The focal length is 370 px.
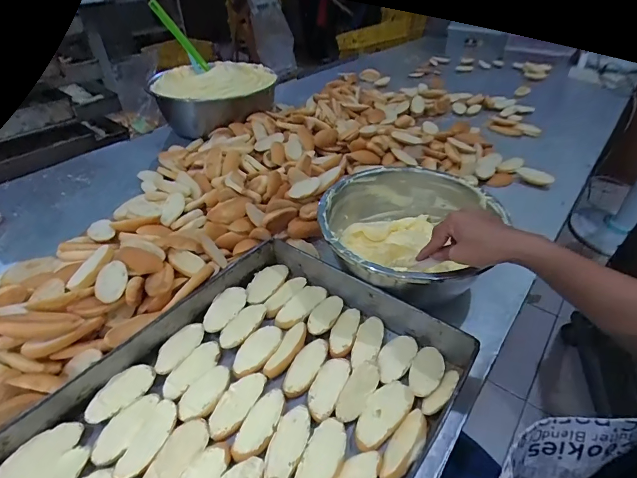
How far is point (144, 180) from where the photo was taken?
0.867m

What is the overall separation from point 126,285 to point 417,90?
118.3 cm

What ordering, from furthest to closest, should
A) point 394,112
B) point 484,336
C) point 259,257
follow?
point 394,112, point 259,257, point 484,336

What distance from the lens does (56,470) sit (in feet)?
1.305

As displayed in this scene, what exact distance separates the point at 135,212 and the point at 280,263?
0.951ft

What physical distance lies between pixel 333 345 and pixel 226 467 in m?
0.196

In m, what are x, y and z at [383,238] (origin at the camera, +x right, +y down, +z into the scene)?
(0.123, 0.000, 0.700)

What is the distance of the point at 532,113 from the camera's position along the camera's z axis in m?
1.312

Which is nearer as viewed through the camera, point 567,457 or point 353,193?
point 567,457

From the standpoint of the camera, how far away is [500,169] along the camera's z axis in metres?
0.922

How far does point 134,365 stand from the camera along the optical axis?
48.2 cm

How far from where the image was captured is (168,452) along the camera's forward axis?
0.407 metres

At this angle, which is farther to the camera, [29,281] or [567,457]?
[29,281]

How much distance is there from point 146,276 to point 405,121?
0.929 m

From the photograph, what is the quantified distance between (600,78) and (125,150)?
1.899 metres

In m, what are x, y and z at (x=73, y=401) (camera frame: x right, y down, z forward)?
(-0.291, 0.194, 0.439)

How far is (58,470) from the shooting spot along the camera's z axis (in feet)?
1.304

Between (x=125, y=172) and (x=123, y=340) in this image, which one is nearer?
(x=123, y=340)

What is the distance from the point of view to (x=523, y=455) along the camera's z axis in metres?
0.193

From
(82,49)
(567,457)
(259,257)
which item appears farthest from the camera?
(82,49)

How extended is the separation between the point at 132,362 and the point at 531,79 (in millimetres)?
1748

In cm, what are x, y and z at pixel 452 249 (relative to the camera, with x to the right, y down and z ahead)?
(16.3, 1.3, 44.9)

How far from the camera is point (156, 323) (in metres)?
0.497
